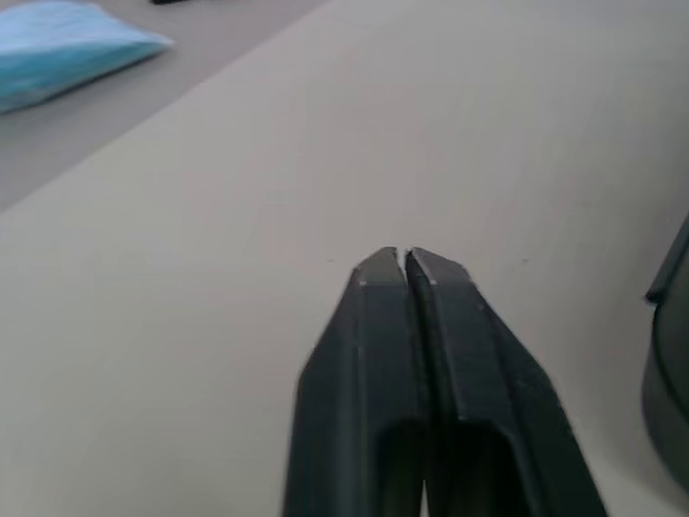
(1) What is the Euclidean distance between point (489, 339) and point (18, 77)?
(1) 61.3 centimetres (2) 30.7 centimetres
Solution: 2
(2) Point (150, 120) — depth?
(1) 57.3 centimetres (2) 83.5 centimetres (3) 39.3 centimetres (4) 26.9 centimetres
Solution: 4
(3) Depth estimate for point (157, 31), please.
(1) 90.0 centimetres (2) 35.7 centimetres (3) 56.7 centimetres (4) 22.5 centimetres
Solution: 2
